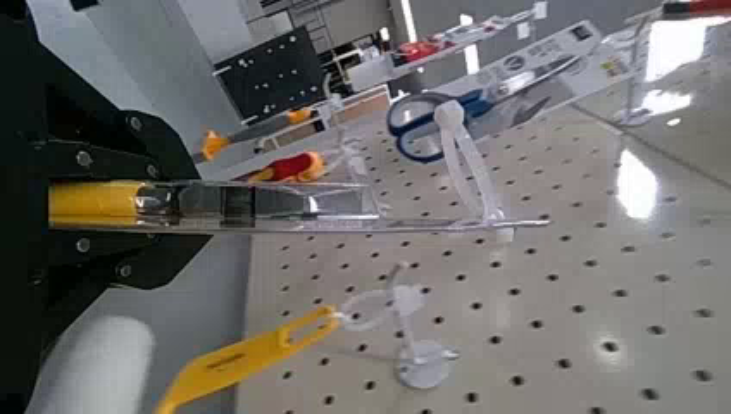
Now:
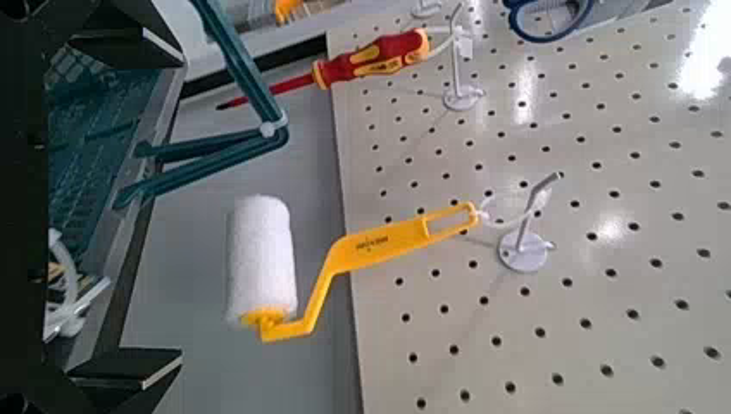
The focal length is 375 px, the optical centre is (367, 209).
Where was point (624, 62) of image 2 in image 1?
[514, 173]
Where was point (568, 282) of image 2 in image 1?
[472, 396]
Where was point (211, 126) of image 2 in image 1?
hidden
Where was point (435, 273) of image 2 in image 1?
[328, 400]
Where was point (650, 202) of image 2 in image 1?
[550, 298]
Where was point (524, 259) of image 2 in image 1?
[424, 373]
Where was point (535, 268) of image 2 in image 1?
[435, 383]
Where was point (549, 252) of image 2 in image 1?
[449, 363]
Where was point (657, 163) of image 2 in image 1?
[552, 256]
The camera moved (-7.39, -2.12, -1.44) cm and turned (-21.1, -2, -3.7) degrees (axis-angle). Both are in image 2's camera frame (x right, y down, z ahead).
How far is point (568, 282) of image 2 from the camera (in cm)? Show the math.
Match in image 1: (472, 396)
Lens distortion: small
Corrected for the turn = (472, 396) rotated by (21.1, 2, 3.7) degrees = (468, 251)
Parallax in x = 468 - 568 = -100 px
Pixels from centre = 468 - 367 = 101 px
Depth = (focal length · move right - pixels from centre · move ahead) / parallax = (375 · (-7.39) - 101 · (-1.44)) / (-100) = (-2771.25 - (-145.44)) / (-100) = -2625.81 / (-100) = 26.3 cm
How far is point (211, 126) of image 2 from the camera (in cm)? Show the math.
Match in image 1: hidden, so can't triangulate
Depth by eye ≈ 52.4 cm
